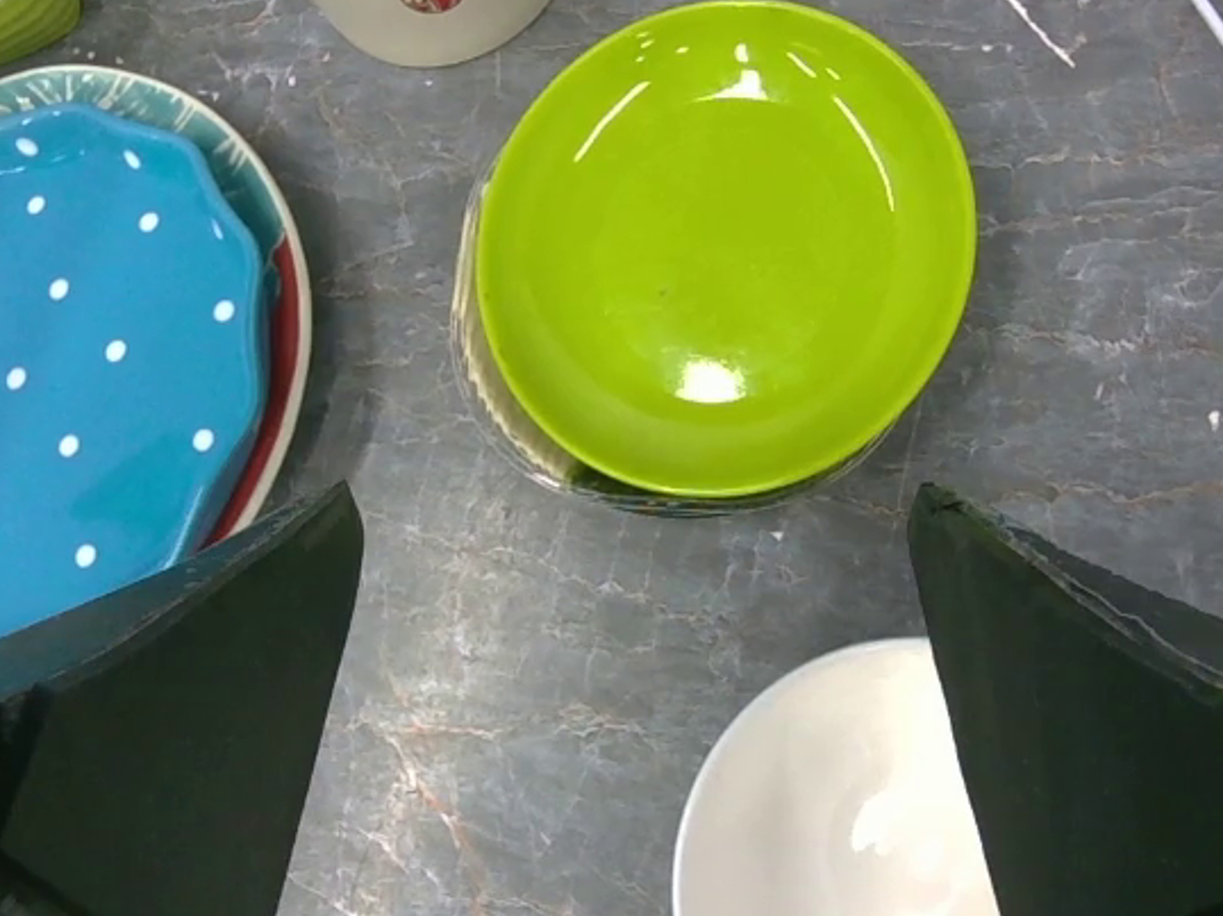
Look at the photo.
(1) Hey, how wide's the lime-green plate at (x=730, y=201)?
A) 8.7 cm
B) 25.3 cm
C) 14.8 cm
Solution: C
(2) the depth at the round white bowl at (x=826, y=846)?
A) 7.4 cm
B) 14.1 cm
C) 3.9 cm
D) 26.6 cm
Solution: D
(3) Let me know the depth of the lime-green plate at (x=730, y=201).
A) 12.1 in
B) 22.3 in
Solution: A
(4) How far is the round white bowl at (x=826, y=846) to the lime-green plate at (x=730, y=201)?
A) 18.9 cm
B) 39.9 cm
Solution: A
